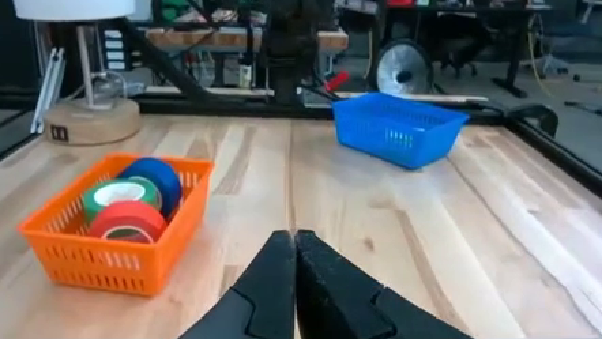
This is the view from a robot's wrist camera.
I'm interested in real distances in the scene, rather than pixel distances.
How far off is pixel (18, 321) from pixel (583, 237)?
Roughly 49.4cm in a straight line.
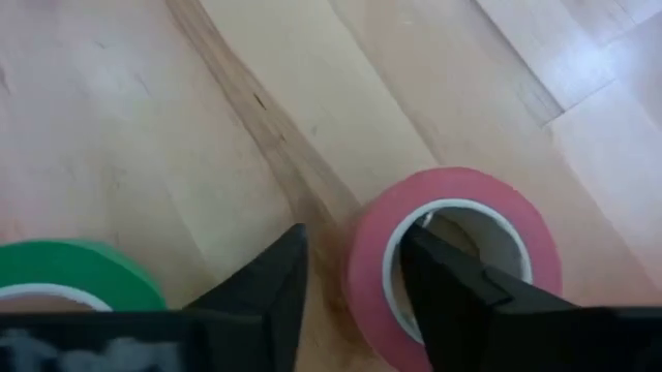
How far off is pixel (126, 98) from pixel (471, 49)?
Roughly 13.4cm in a straight line.
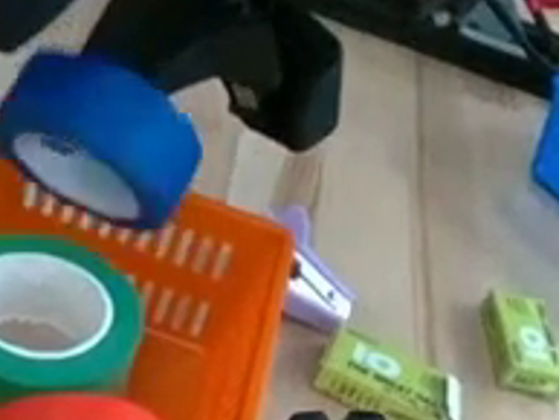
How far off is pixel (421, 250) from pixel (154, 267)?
Roughly 16.1cm in a straight line.
